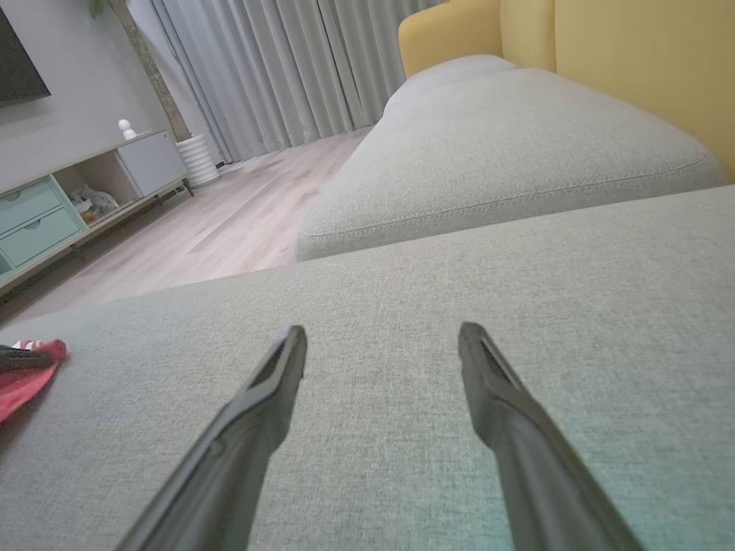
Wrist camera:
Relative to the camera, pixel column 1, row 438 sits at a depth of 22.3 cm.
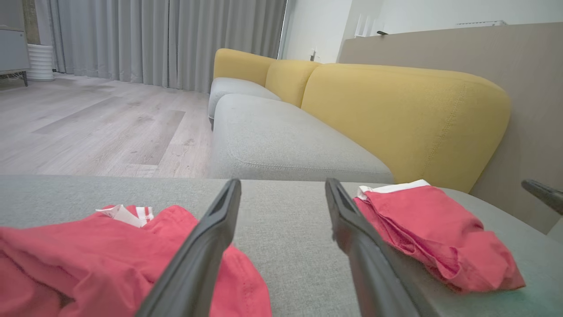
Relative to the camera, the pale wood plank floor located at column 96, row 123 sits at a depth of 141.6 cm.
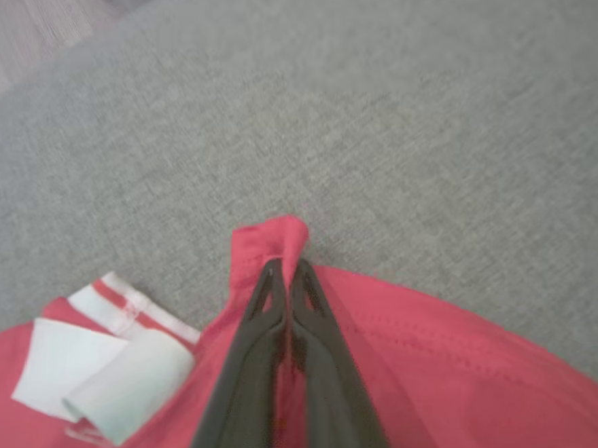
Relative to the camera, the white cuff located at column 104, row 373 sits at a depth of 9.3 cm.
